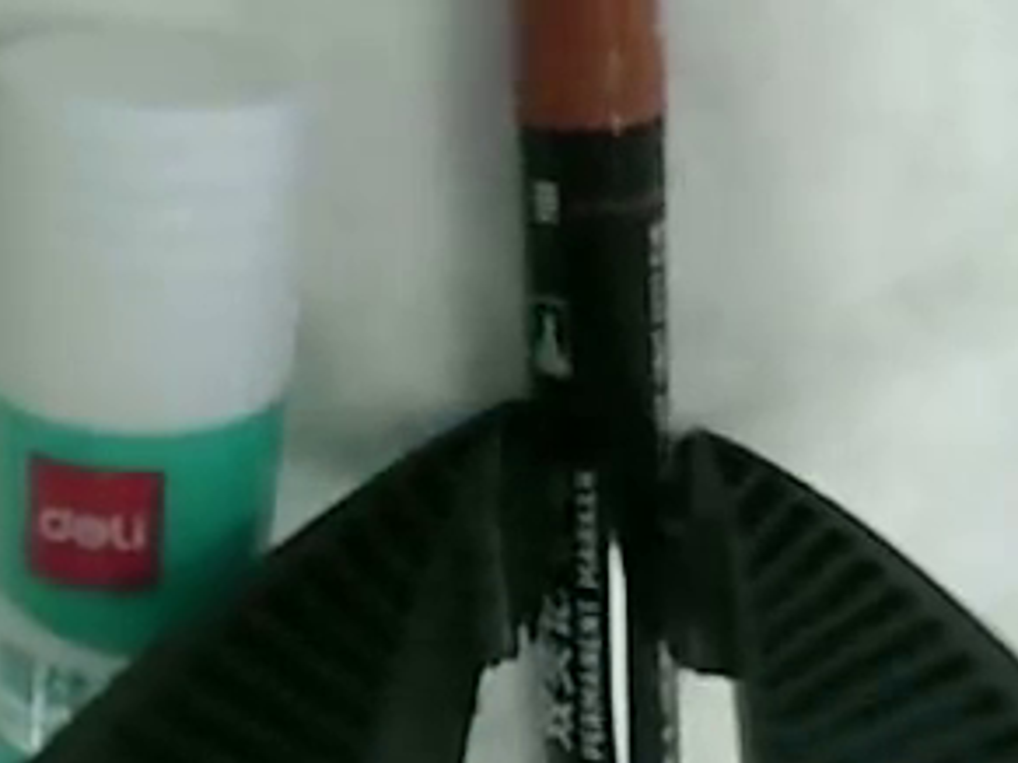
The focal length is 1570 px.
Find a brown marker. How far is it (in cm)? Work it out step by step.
Pixel: (585, 110)
Endpoints: (534, 401), (667, 397)
Apparent size = √((667 − 534)² + (401 − 397)²) = 133 px
True size ≈ 1.1 cm
Depth = focal length × true size ÷ apparent size = 1570 × 1.1 ÷ 133 = 13.0 cm
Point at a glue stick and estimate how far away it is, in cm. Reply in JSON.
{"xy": [131, 358], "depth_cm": 11.2}
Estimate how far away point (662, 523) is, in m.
0.127
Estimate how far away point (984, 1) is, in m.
0.125
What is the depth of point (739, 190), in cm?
13.0
